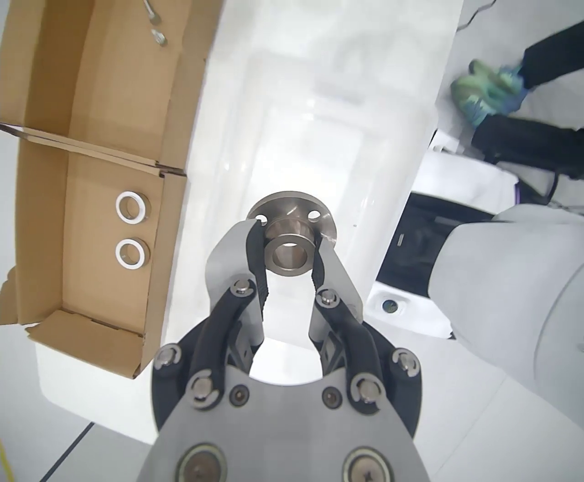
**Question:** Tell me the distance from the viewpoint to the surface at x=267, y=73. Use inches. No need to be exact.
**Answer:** 11 in.

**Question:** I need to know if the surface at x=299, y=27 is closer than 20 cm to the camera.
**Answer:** No.

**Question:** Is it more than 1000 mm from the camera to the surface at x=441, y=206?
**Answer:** No.

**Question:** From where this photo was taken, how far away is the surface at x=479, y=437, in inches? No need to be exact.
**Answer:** 44 in.

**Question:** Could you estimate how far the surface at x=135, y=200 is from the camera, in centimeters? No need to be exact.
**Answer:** 32 cm.

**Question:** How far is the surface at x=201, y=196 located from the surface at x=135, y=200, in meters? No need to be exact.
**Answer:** 0.10 m.

